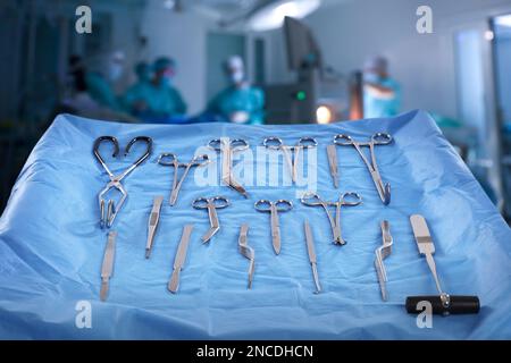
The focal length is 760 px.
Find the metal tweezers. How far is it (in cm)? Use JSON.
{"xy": [383, 256], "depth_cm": 114.2}
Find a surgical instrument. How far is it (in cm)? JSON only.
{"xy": [443, 298], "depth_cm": 102.4}
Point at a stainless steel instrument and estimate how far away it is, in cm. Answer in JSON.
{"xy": [179, 259], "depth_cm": 114.0}
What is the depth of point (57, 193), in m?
1.22
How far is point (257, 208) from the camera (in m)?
1.25
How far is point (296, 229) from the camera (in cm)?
121.0
